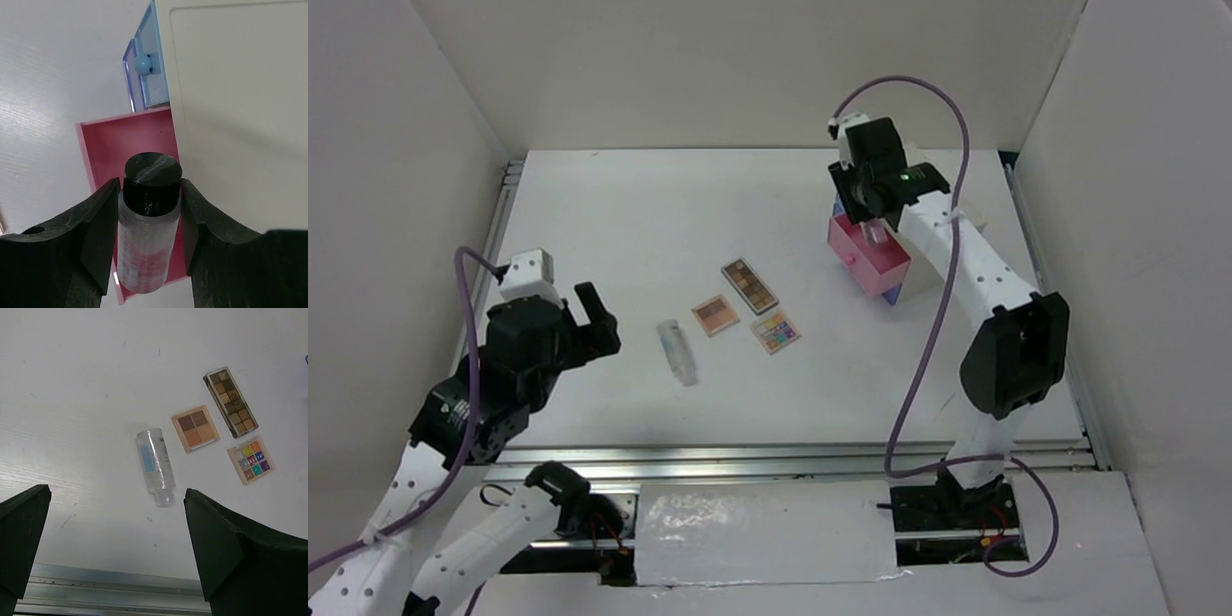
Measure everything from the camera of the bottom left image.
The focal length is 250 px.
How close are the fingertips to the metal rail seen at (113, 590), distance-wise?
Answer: about 279 mm
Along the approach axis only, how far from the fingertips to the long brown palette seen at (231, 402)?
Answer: about 299 mm
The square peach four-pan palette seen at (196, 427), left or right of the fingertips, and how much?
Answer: right: 125 mm
